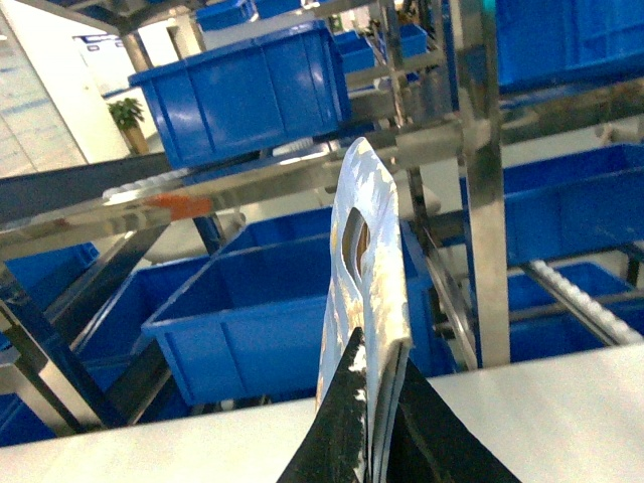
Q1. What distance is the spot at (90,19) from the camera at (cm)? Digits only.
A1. 87.6

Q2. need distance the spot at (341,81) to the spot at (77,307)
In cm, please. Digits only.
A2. 64.0

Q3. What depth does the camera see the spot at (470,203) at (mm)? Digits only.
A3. 445

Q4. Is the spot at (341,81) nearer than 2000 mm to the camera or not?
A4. yes

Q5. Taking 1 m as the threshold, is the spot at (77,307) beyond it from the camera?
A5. no

